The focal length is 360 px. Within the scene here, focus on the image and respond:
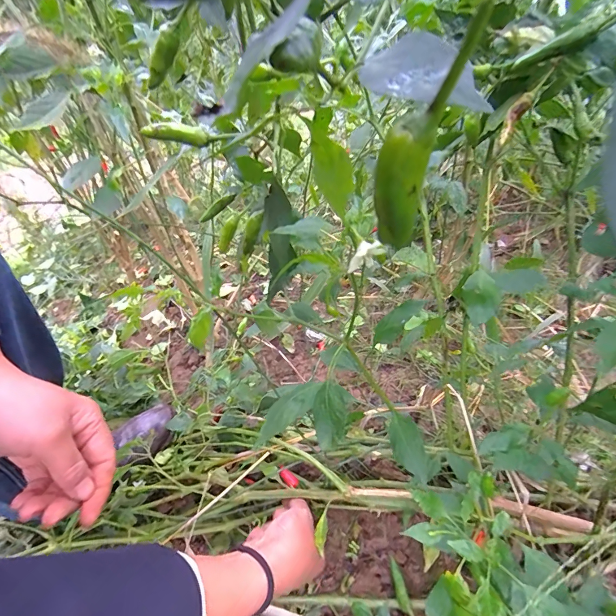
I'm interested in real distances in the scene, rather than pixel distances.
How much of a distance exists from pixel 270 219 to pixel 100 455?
0.219m

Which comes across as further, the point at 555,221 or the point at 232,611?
the point at 555,221

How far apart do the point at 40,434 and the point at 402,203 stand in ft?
0.892

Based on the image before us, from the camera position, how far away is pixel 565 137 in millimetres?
282

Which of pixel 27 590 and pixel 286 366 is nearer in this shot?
pixel 27 590

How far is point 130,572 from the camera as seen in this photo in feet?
0.731

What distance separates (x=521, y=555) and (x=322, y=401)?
0.657 ft

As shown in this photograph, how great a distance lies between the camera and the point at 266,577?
10.69 inches

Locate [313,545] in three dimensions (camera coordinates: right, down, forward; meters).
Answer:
(0.005, 0.211, 0.321)

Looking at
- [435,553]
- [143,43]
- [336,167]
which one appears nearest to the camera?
[336,167]

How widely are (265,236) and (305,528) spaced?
0.263 meters

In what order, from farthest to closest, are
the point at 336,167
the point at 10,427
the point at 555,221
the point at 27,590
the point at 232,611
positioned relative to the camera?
the point at 555,221
the point at 232,611
the point at 10,427
the point at 27,590
the point at 336,167

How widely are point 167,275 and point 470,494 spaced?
0.799 m

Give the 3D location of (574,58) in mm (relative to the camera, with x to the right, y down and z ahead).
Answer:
(159, -149, 216)

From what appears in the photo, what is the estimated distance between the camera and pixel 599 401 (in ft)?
0.775

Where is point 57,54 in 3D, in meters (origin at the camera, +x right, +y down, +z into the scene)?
(-0.315, -0.319, 0.455)

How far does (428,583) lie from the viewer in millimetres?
351

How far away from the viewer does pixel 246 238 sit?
0.232m

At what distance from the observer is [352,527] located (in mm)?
409

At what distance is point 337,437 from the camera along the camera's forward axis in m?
0.212

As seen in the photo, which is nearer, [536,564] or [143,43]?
[536,564]

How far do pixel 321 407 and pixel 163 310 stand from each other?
0.655m

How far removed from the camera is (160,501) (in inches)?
17.90
